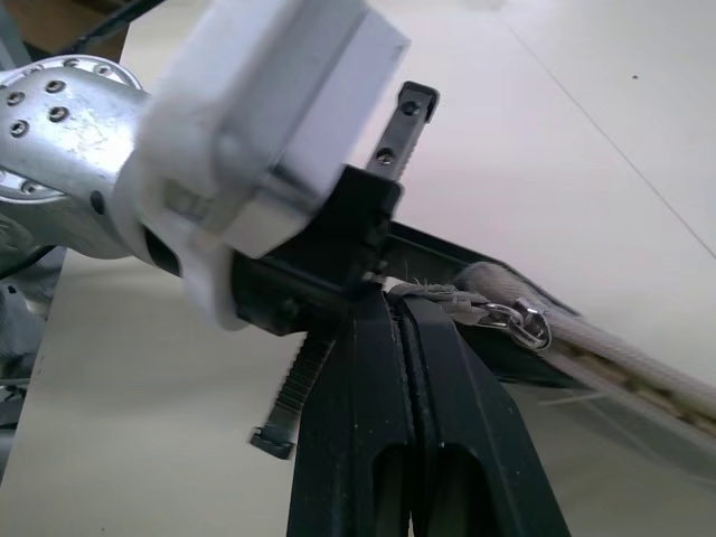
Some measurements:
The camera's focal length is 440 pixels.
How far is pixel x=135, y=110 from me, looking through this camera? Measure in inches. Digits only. 5.4
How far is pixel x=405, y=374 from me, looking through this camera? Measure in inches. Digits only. 2.6
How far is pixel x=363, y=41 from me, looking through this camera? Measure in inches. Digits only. 3.2
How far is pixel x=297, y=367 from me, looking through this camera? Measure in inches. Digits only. 4.6
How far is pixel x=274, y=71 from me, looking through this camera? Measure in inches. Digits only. 2.8
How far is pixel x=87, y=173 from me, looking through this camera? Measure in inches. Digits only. 5.1
